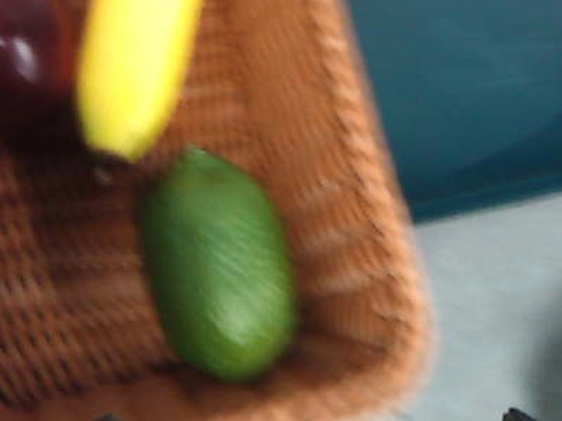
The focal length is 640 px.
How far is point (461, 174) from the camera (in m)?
0.33
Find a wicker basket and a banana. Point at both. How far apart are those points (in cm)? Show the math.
Wicker basket: at (9, 329), depth ≈ 24.7 cm
Banana: at (145, 6), depth ≈ 24.1 cm
Offset across the image ≈ 13.3 cm
Depth offset = 24.7 − 24.1 = 0.6 cm
Total distance = √(offset across the image² + depth offset²) = √(13.3² + 0.6²) = 13.3 cm
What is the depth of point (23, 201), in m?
0.26
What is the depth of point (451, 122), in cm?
33.6
